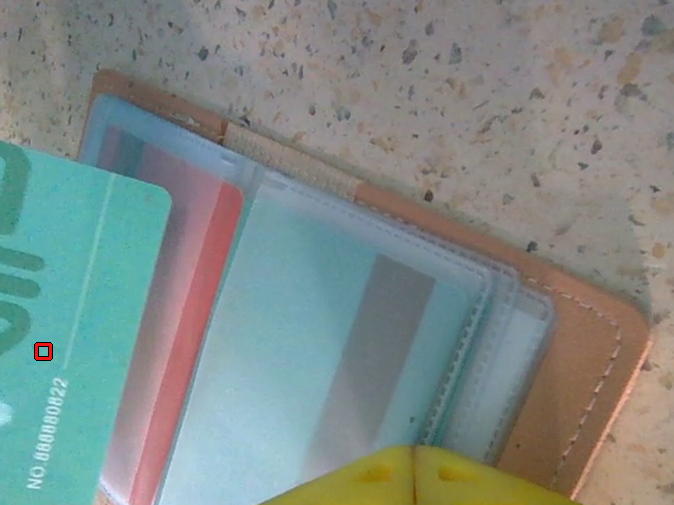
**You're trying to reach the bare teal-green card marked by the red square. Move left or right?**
Confirmed: left.

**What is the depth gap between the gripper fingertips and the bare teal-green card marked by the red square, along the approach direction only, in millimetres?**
I'd say 29 mm.

